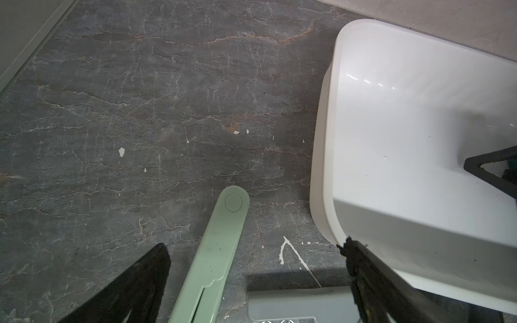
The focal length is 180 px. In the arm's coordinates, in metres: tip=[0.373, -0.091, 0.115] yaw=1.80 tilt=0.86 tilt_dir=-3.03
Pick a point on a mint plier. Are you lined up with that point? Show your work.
Mint plier: pixel (221, 252)
Going straight down, the gripper lands at: (245, 244)
Error right in the picture ≈ -0.022 m
Error up in the picture ≈ -0.004 m
Picture right, in the arm's axes = (cos(yaw), sin(yaw)) = (cos(1.80), sin(1.80)) = (-0.227, 0.974)
Picture up, in the arm's axes = (-sin(yaw), cos(yaw)) = (-0.974, -0.227)
Move = error right × picture right + error up × picture up = -0.022 × (-0.227, 0.974) + (-0.004) × (-0.974, -0.227) = (0.009, -0.021) m
Target = tip + move = (0.373, -0.091) + (0.009, -0.021) = (0.382, -0.112) m
Distance to move = √(0.009² + (-0.021)²) = 0.023 m
Lined up (within 0.02 m)? 0.023 ≥ 0.02, so no
